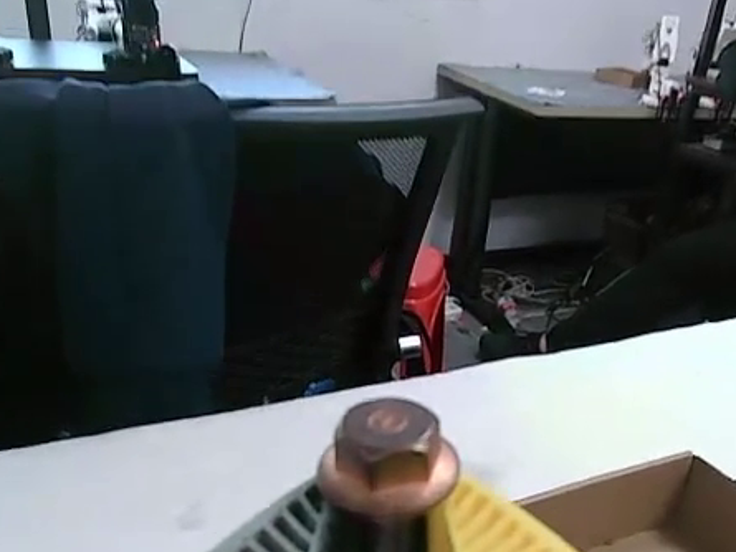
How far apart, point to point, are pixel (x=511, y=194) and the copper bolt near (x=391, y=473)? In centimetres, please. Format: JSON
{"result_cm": 263}
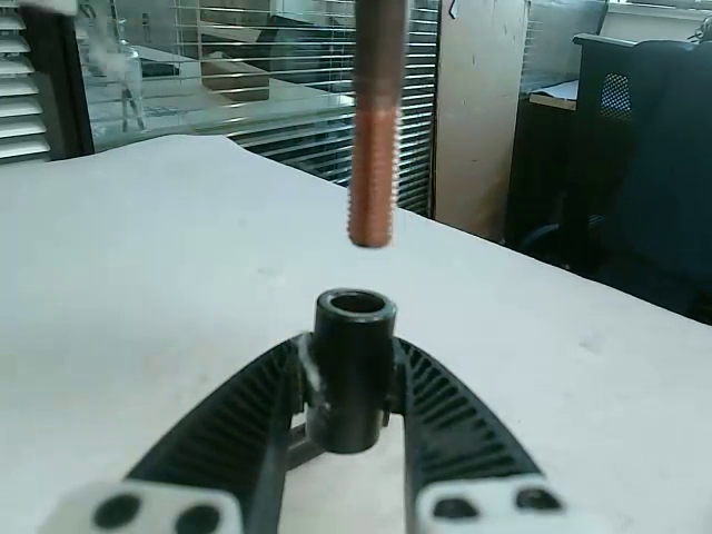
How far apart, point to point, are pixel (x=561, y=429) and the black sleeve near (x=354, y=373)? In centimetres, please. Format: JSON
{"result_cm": 21}
